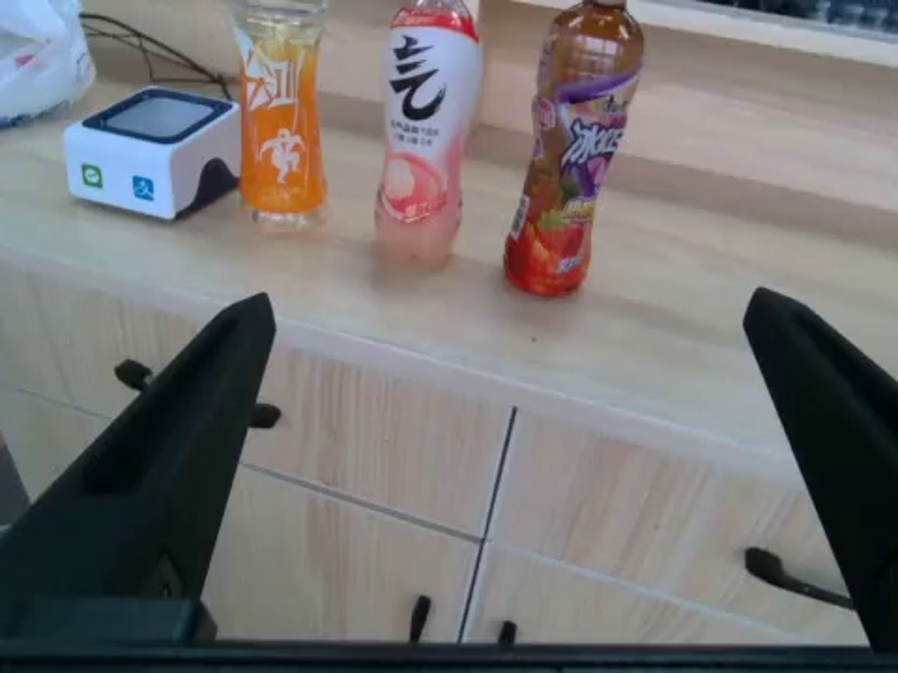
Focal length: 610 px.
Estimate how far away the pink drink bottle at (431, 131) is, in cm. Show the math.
True size ≈ 5.4 cm
Edge pixels: (387, 129), (467, 134)
Apparent size = sqrt((467 - 387)^2 + (134 - 129)^2) = 80 px
Depth = focal length * true size / apparent size = 610 * 5.4 / 80 = 41.2 cm
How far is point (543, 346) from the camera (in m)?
0.41
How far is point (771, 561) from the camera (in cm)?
39.0
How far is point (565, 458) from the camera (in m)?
0.39
